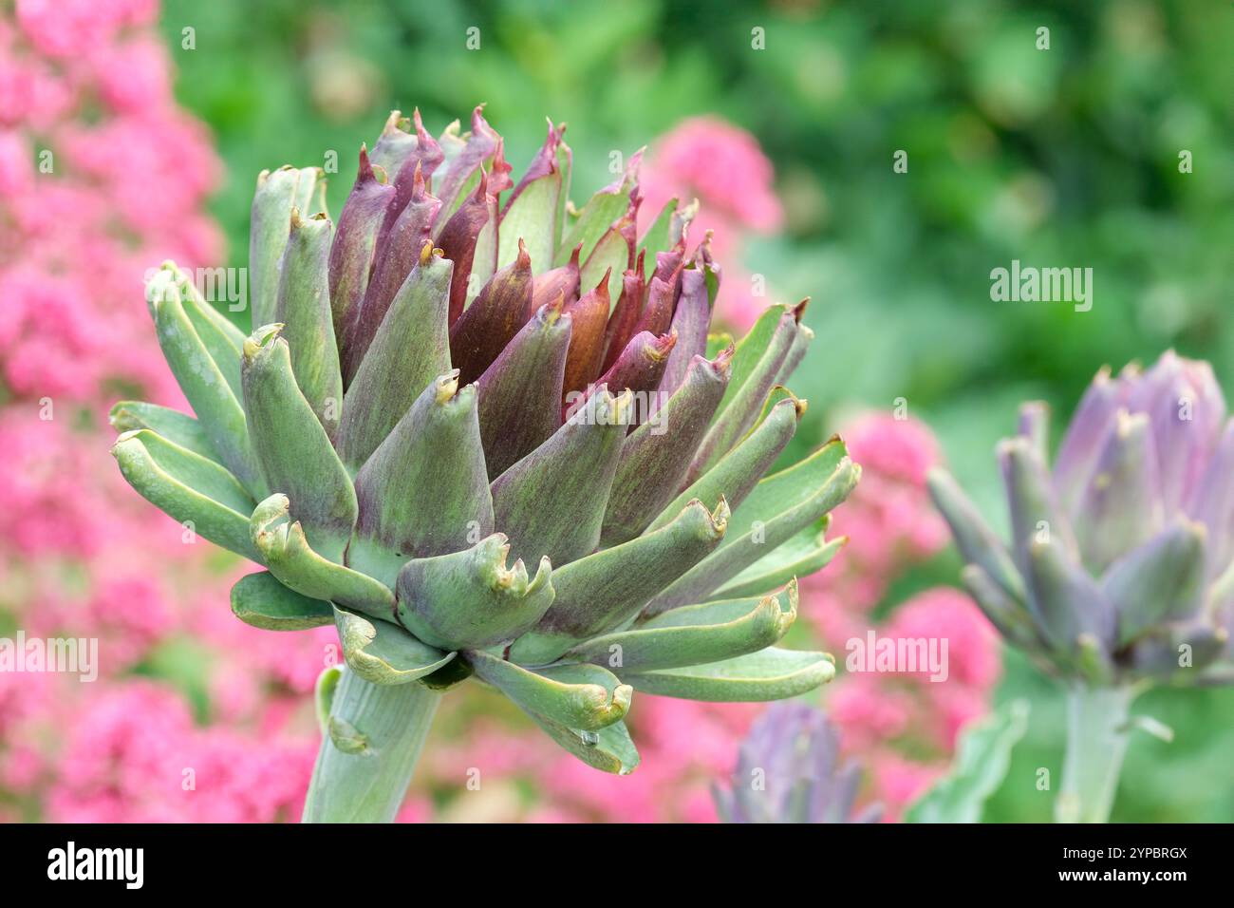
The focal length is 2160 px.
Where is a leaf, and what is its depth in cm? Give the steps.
Location: (295, 446)
Edge pixels: (253, 335), (342, 559)
Apparent size = √((342 - 253)² + (559 - 335)²) = 241 px
True size ≈ 3.9 cm
Distance from the camera = focal length × true size / apparent size = 2160 × 3.9 / 241 = 35.0 cm
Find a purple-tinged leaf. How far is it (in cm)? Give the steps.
Location: (523, 390)
Edge pixels: (492, 479), (558, 303)
Apparent size = √((558 - 492)² + (479 - 303)²) = 188 px
True size ≈ 3.1 cm
Distance from the camera = focal length × true size / apparent size = 2160 × 3.1 / 188 = 35.6 cm
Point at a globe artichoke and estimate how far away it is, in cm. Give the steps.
Location: (489, 454)
Edge pixels: (156, 274), (828, 657)
Apparent size = √((828 - 156)² + (657 - 274)²) = 773 px
True size ≈ 12.9 cm
Distance from the camera = focal length × true size / apparent size = 2160 × 12.9 / 773 = 36.0 cm
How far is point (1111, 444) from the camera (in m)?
0.474
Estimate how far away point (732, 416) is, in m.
0.376
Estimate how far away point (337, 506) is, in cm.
35.4
